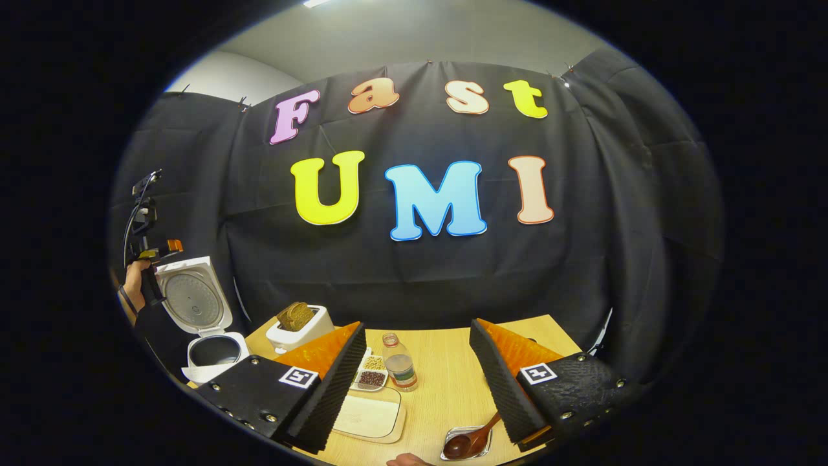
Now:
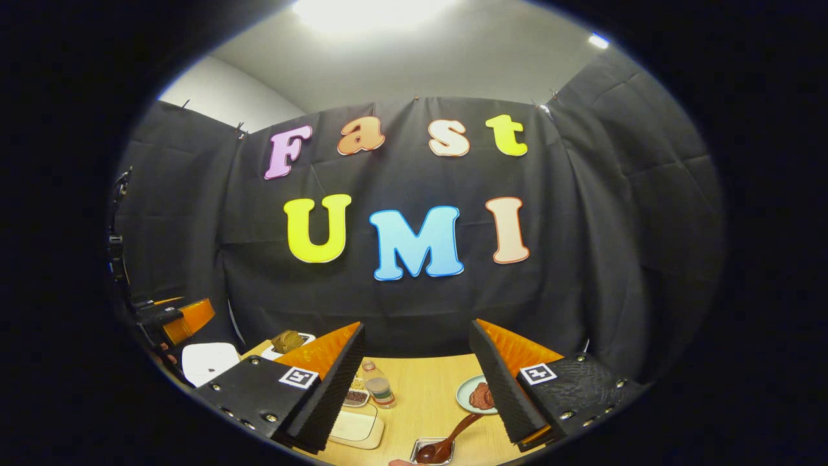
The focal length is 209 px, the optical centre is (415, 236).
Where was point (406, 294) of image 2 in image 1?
[425, 256]
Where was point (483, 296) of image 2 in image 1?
[506, 259]
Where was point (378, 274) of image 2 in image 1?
[394, 234]
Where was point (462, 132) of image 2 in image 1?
[480, 92]
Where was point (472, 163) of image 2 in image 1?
[492, 122]
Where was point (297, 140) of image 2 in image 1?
[304, 104]
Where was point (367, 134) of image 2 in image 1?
[379, 93]
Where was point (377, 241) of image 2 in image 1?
[393, 198]
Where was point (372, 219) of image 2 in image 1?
[388, 174]
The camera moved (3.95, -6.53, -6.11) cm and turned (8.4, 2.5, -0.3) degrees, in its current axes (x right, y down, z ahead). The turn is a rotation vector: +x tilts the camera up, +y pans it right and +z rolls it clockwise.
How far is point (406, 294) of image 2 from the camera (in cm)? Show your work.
Same point in image 1: (425, 256)
Lens distortion: too large to triangulate
Depth ≈ 79.1 cm
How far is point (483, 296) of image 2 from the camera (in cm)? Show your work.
Same point in image 1: (506, 259)
Lens distortion: too large to triangulate
Depth ≈ 77.1 cm
